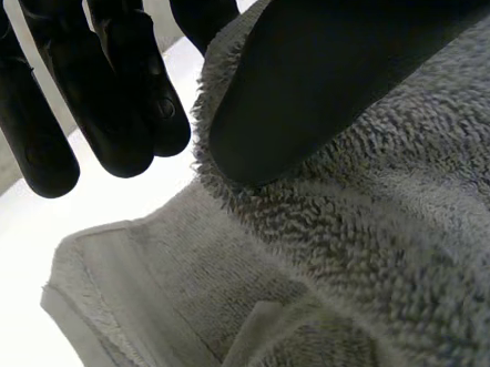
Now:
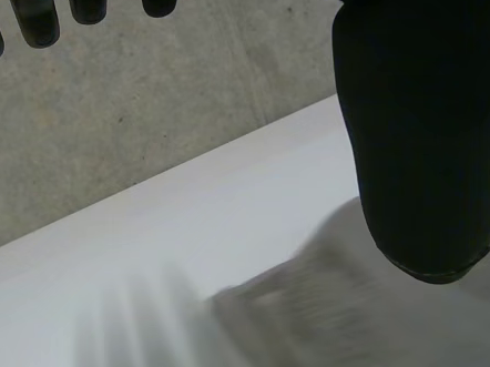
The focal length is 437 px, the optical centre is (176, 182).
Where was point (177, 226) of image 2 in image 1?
[80, 194]
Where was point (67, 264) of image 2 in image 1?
out of view
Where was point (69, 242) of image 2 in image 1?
out of view
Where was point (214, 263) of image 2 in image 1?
[114, 221]
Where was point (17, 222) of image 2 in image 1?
out of view
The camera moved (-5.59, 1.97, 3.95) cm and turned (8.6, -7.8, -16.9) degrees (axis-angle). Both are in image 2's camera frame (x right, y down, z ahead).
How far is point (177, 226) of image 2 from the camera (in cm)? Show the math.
Same point in image 1: (80, 194)
Lens distortion: small
Corrected for the turn = (80, 194) rotated by (-8.6, 7.8, 16.9) degrees = (131, 239)
Shift in x = 131 - 177 = -46 px
Pixels from centre = 131 - 176 = -45 px
Depth = (focal length · move right - pixels from centre · move ahead) / shift = (437 · (-5.59) - (-45) · 3.95) / (-46) = (-2442.83 - (-177.75)) / (-46) = -2265.08 / (-46) = 49.2 cm
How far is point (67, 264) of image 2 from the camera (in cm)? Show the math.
Same point in image 1: out of view, so can't triangulate
Estimated depth ≈ 50.3 cm
